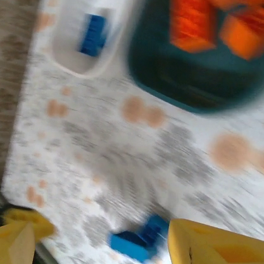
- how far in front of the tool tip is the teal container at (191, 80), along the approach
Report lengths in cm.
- Counting only the direction the gripper points, the teal container at (191, 80) is ahead of the jaw tips by 23.1 cm.
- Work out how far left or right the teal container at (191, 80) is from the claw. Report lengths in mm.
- I need to move sideways to line up with the teal container at (191, 80), and the move is 114 mm right.
